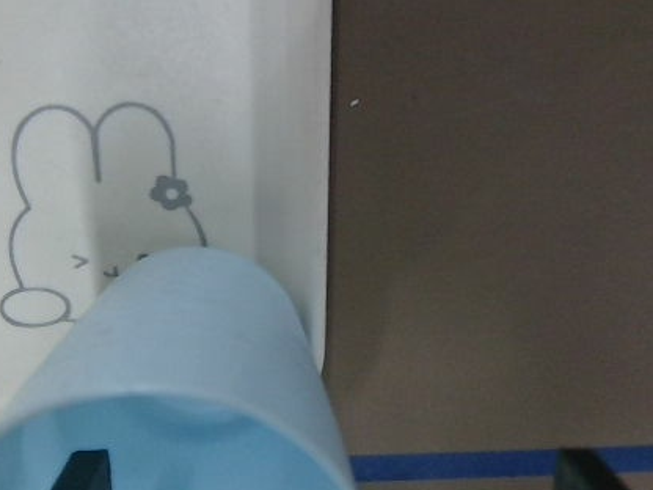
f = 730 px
Next: the point at [212, 99] or the blue cup at [186, 374], which is closer to the camera? Answer: Going with the blue cup at [186, 374].
In this picture, how far from the camera is the point at [266, 115] (inches)? Roughly is fine. Answer: I'd estimate 7 in.
depth of the point at [347, 162]
[inches] Roughly is fine. Answer: 7 in or so.
Which one is closer to the lens, the point at [228, 7] or the point at [423, 394], in this image? Answer: The point at [228, 7] is closer to the camera.
Estimate depth: the point at [580, 33]. [inches] Roughly is fine. Answer: It's 7 in away.
How far does the camera sit from the point at [113, 225] (inches)? Roughly is fine. Answer: That's 8 in.
